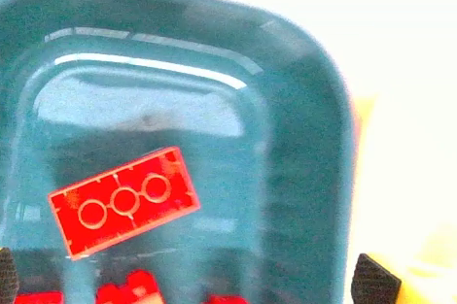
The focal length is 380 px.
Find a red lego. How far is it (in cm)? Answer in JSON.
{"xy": [106, 209], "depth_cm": 18.1}
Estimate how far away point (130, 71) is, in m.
0.206
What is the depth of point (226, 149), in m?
0.215
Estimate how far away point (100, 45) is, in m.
0.194
